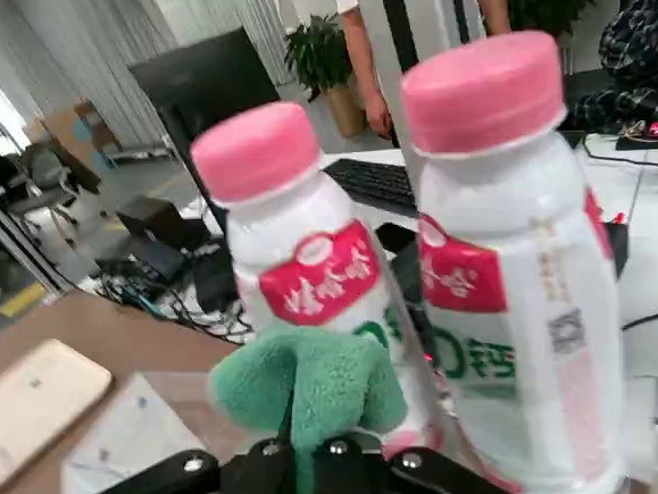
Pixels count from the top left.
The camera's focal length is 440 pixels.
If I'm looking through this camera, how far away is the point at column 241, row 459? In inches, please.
4.3in
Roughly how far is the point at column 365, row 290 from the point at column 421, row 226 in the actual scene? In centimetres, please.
3.3cm
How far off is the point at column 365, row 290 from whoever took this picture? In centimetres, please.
15.5cm
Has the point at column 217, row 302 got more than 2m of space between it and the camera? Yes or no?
no
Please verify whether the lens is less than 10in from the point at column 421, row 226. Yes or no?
yes
